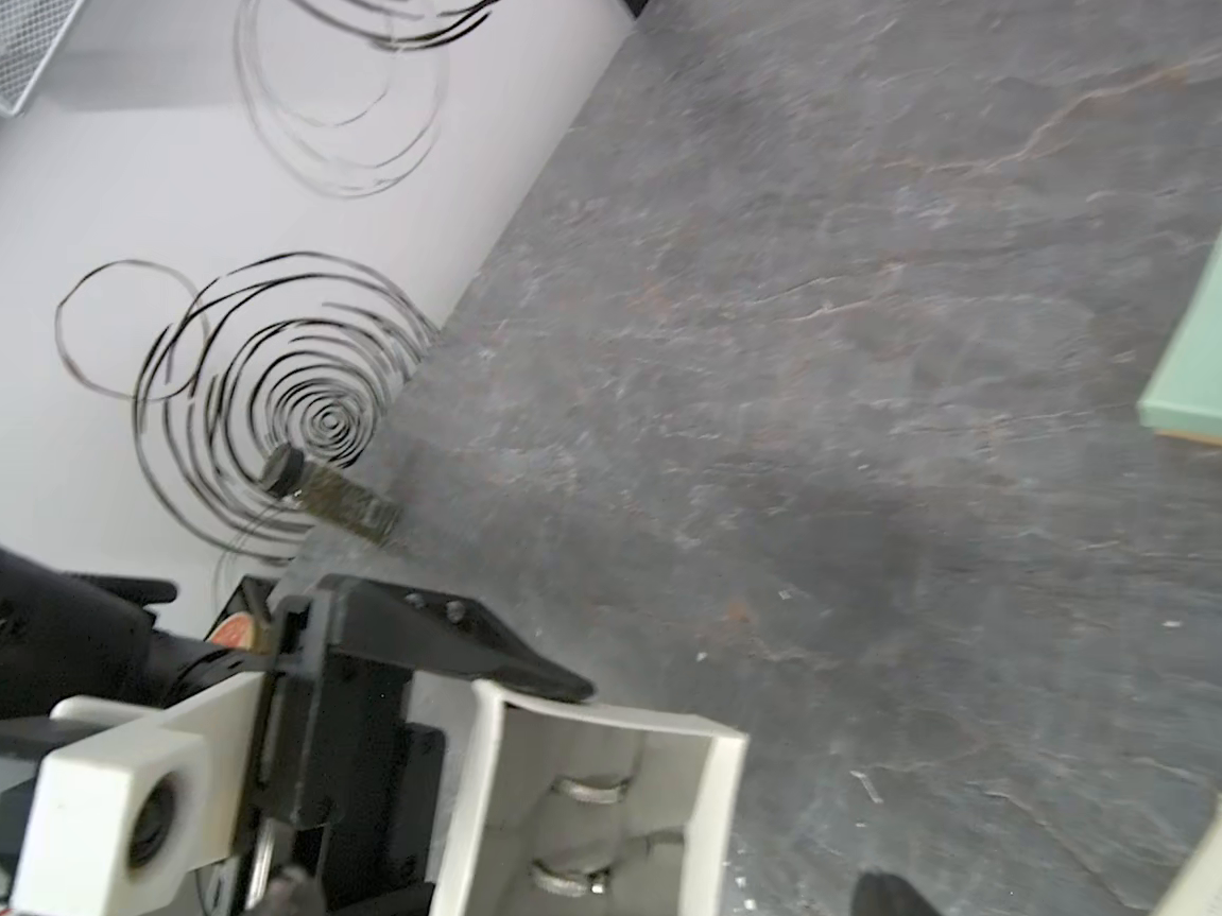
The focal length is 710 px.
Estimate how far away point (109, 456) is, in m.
0.670
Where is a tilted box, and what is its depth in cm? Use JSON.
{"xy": [704, 867], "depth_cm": 19.0}
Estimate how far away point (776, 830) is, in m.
0.313
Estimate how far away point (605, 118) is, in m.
0.681
